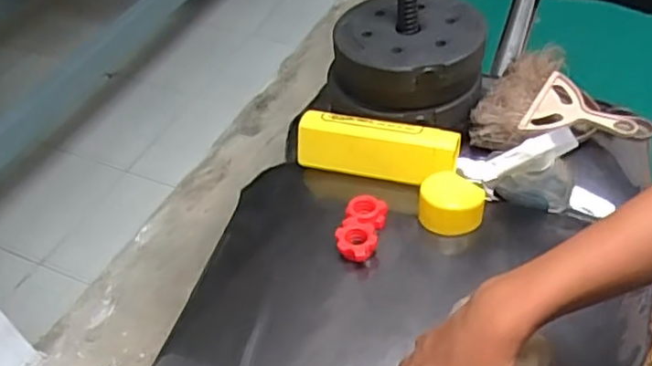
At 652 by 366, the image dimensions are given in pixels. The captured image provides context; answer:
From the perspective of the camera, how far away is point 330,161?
729mm

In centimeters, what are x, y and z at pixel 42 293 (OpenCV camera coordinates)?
(-77.2, 30.1, 175.9)

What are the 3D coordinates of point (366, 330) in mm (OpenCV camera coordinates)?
(37, 136, 588)

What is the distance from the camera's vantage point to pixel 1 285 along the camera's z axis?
1.762 meters

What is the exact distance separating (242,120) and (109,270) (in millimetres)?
543

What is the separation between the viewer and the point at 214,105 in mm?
2235

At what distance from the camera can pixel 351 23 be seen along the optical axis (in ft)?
2.482

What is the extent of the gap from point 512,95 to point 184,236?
36.01 inches

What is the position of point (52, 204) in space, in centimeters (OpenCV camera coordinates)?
(-81.4, 6.5, 192.4)

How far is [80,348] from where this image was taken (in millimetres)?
1283

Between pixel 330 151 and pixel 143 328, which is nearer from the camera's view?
pixel 330 151

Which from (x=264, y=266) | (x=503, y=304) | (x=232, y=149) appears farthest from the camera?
(x=232, y=149)

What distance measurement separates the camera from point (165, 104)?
2184mm

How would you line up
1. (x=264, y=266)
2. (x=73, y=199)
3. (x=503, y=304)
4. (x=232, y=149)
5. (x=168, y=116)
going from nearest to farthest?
(x=503, y=304)
(x=264, y=266)
(x=232, y=149)
(x=73, y=199)
(x=168, y=116)

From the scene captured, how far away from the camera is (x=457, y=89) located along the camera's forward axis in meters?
0.724

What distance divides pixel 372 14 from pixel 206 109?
1.538m

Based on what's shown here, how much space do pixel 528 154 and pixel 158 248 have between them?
1.068 m

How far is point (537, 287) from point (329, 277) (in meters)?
0.280

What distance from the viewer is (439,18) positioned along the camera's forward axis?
0.751m

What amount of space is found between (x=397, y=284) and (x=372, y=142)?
0.166 metres

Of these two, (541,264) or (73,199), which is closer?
(541,264)

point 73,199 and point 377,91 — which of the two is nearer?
point 377,91

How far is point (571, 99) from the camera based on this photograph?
0.786 metres
